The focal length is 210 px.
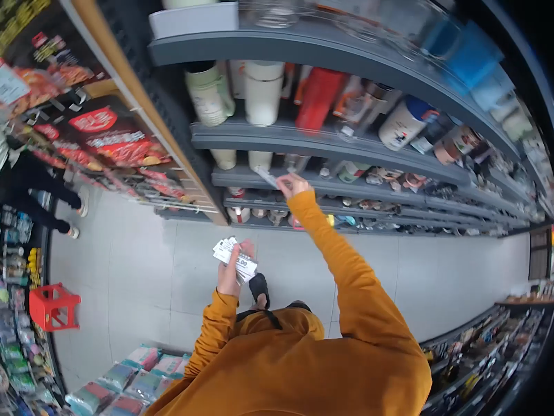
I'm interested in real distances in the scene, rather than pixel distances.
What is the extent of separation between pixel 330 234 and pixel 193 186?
368 millimetres

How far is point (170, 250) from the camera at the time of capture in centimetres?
139.9

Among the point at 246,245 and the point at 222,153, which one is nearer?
the point at 246,245

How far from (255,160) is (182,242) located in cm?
106.6

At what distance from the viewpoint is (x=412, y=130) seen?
38.8 centimetres

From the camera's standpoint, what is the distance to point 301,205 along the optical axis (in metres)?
0.520

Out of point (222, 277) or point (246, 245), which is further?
point (246, 245)

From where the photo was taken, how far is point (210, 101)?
1.150ft

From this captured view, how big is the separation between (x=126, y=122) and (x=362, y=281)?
0.504m

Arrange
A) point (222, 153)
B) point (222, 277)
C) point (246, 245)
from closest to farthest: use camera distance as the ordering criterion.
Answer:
1. point (222, 277)
2. point (246, 245)
3. point (222, 153)

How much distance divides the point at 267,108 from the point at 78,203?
189.4 cm

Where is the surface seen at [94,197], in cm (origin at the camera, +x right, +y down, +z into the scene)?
(-156.7, -10.3, 133.5)

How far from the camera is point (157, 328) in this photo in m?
1.253

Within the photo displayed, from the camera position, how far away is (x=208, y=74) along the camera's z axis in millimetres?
296

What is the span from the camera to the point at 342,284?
43.4 centimetres

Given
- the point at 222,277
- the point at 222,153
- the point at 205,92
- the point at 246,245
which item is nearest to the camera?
the point at 205,92

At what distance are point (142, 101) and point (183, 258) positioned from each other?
139.3 cm

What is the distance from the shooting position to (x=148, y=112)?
0.253 m

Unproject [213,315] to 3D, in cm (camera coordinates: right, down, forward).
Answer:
(-13.0, 23.3, 40.1)

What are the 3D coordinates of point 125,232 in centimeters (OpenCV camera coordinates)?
(-114.5, 18.1, 130.6)

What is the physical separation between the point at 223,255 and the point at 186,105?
0.341 meters

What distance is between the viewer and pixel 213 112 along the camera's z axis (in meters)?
0.389
